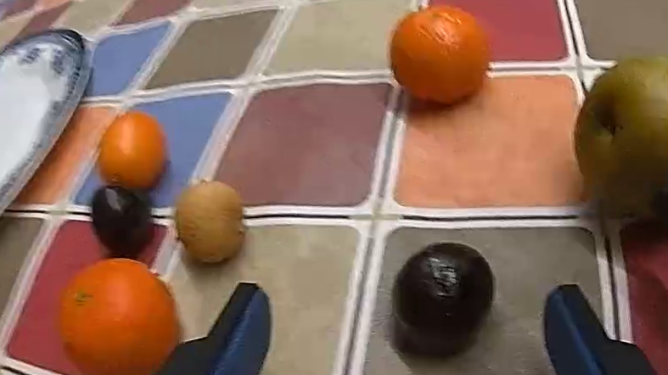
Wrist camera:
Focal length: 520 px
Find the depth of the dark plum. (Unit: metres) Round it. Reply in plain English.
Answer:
About 0.13m.
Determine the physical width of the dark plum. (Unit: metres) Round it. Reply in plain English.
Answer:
Around 0.03m across.
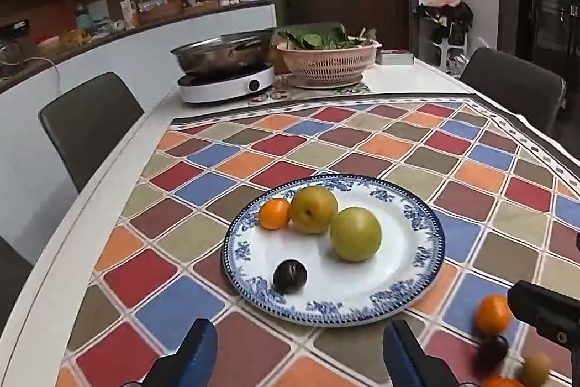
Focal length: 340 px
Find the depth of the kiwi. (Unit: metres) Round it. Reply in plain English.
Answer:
About 0.19m.
